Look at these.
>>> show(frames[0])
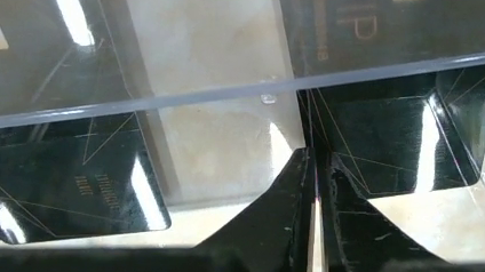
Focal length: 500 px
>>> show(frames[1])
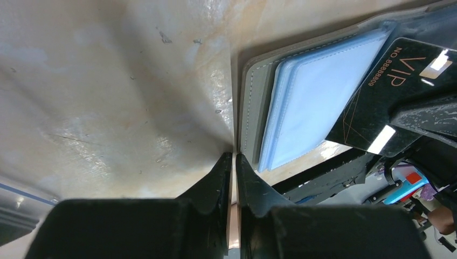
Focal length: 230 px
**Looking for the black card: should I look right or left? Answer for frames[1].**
Right

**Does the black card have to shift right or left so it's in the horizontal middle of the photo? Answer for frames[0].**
Right

